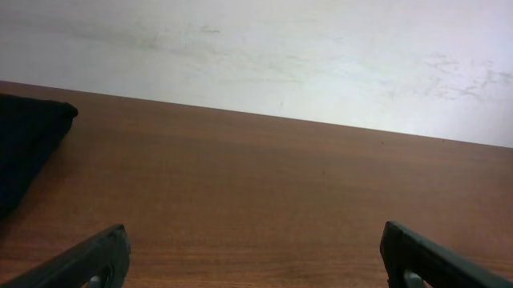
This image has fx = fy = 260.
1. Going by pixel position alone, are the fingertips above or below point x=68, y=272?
above
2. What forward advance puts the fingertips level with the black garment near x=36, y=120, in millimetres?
244 millimetres
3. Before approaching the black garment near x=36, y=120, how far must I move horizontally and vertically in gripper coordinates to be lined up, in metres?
0.287 metres to the left / 0.047 metres down
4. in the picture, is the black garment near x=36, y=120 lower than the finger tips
no
